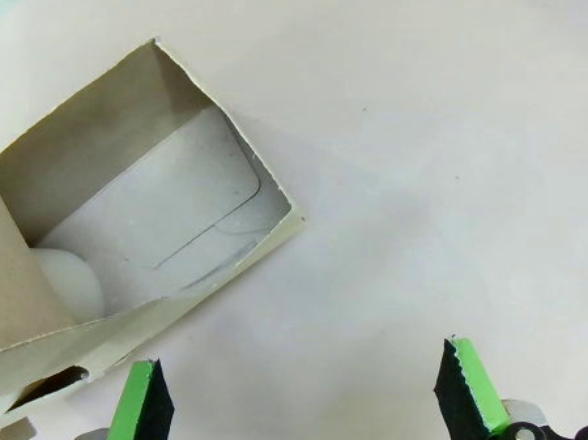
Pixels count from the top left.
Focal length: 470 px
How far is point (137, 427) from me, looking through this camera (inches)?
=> Close to 4.0 in.
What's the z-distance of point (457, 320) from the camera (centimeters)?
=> It's roughly 22.7 cm from the lens.
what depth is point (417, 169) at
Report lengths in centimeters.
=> I'd estimate 23.8 cm.
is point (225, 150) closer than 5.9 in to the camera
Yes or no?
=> No
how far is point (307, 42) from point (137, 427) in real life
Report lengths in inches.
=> roughly 8.5 in
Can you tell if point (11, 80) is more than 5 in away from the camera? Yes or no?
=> Yes
